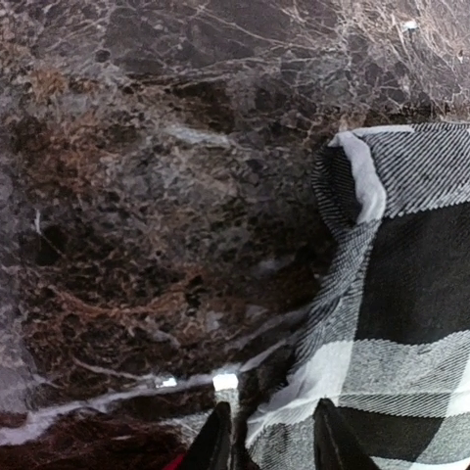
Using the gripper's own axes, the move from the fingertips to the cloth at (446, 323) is 4.7 centimeters to the right, 3.2 centimeters up and 0.3 centimeters forward.
